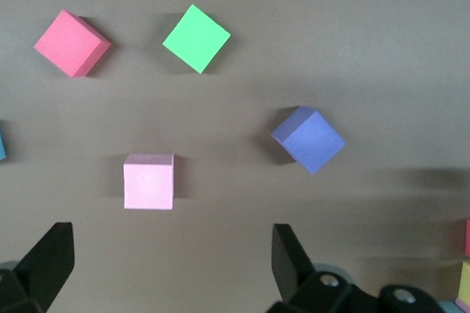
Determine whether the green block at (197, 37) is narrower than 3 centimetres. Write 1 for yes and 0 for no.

0

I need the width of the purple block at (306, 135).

I'd estimate 7.7 centimetres.

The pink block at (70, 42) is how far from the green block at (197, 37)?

Somewhere around 15.5 centimetres.

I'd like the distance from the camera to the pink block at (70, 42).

41.1 centimetres from the camera.

